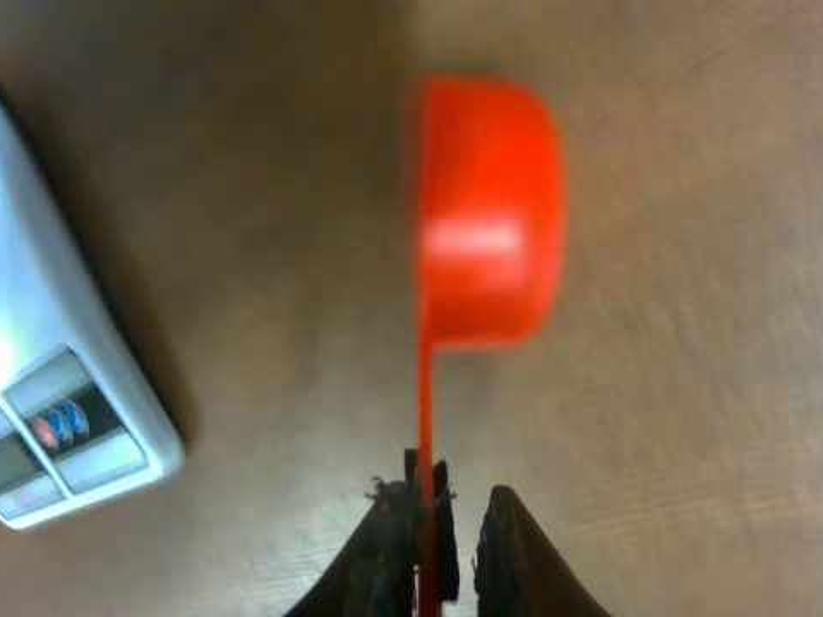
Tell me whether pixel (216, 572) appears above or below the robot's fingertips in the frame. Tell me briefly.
In the frame, pixel (216, 572) is below the robot's fingertips.
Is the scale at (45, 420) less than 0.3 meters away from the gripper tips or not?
yes
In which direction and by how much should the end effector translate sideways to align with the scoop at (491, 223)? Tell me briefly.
0.008 meters right or so.
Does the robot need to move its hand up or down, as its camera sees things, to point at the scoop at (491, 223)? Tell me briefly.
Up, in its own frame.
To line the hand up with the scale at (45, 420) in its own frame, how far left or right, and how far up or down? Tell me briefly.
The gripper should go 0.179 meters left and 0.073 meters down.
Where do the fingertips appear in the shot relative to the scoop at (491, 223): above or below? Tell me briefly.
In the shot, the fingertips are below the scoop at (491, 223).
